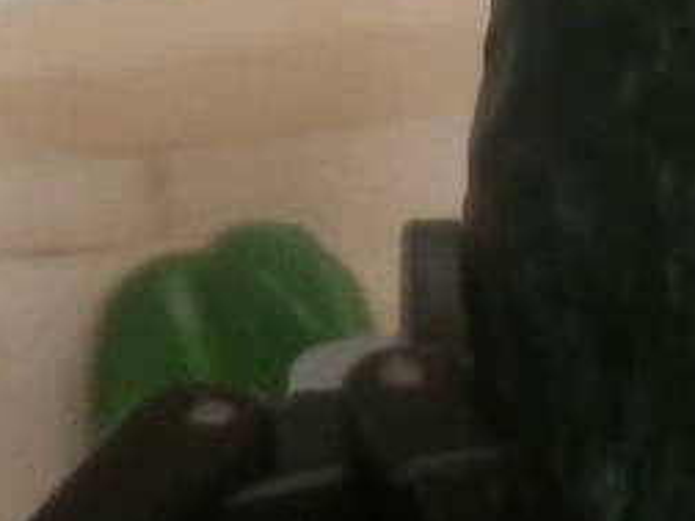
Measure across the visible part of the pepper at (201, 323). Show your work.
True span: about 6.3 cm
Opposite edges: (91, 346), (364, 290)
Apparent span = sqrt((364 - 91)^2 + (346 - 290)^2) = 279 px
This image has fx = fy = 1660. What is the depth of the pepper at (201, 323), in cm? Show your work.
Distance = focal length * true span / apparent span = 1660 * 6.3 / 279 = 37.5 cm
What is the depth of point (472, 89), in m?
0.437
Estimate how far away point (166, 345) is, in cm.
36.7
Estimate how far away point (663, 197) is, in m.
0.151
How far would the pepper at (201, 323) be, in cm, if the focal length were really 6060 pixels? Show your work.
Distance = focal length * true span / apparent span = 6060 * 6.3 / 279 = 136.8 cm
